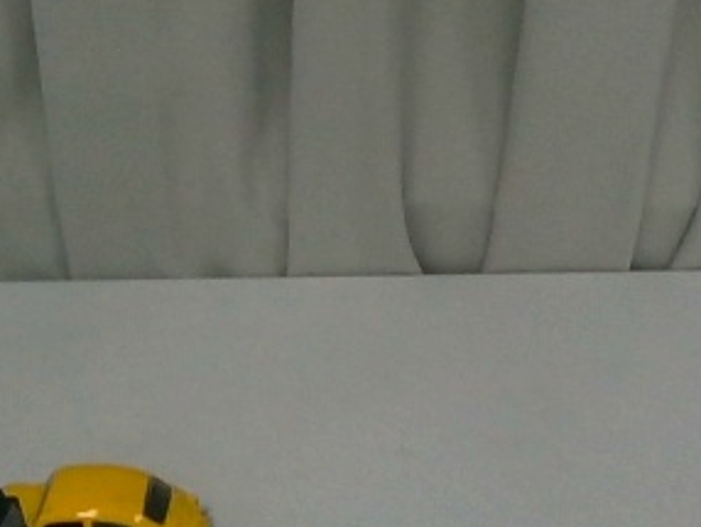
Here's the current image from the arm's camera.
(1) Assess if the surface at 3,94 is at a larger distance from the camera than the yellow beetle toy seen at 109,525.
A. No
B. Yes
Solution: B.
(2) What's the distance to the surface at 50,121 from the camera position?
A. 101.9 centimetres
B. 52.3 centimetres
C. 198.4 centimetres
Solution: B.
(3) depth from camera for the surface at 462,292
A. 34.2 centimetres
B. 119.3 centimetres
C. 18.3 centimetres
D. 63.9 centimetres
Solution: D.
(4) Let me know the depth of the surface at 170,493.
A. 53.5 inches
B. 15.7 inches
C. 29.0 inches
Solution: B.
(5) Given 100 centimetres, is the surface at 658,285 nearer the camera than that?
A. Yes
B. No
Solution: A.
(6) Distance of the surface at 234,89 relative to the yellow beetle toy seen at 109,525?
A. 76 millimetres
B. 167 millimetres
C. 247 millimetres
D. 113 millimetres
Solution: C.
